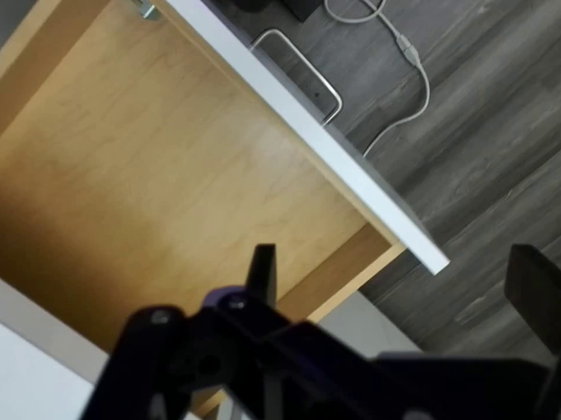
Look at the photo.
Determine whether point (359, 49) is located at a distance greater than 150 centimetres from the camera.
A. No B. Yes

A

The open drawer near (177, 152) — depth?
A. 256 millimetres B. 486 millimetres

B

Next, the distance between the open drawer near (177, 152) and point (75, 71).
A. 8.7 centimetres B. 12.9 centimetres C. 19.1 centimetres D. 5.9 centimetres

B

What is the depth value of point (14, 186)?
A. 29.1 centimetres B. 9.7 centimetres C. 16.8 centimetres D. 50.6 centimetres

D

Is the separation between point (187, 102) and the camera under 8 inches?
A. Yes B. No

B

